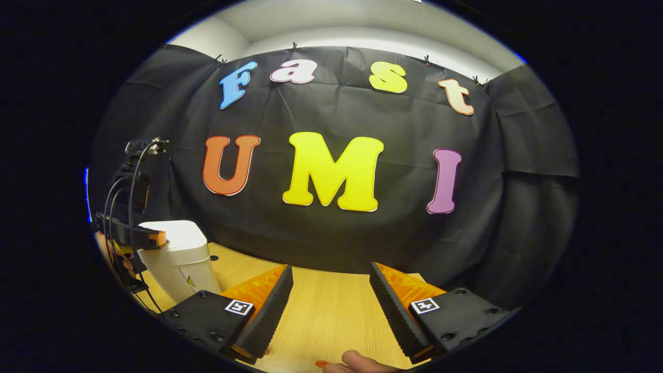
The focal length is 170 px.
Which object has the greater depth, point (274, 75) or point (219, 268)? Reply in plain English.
Point (274, 75), I'd say.
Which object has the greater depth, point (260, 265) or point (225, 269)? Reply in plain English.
Point (260, 265), I'd say.
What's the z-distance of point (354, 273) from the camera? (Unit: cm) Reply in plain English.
The camera is 60.8 centimetres from point (354, 273).
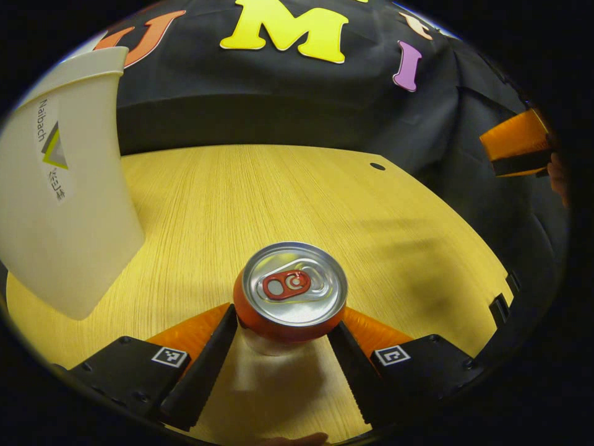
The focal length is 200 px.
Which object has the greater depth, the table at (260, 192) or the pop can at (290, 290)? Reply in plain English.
The table, I'd say.
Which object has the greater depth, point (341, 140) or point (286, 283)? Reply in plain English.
Point (341, 140), I'd say.
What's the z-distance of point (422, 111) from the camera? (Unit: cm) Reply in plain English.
The camera is 53.7 centimetres from point (422, 111).
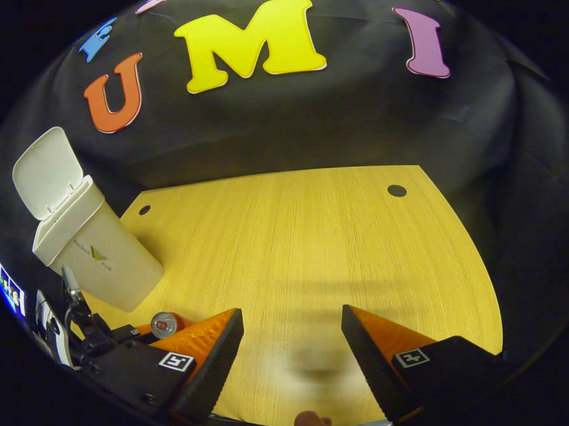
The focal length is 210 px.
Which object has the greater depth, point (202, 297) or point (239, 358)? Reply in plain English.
Point (202, 297), I'd say.
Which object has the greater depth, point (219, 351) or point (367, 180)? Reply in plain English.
Point (367, 180), I'd say.
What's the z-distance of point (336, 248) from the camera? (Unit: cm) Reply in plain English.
The camera is 37.0 centimetres from point (336, 248).
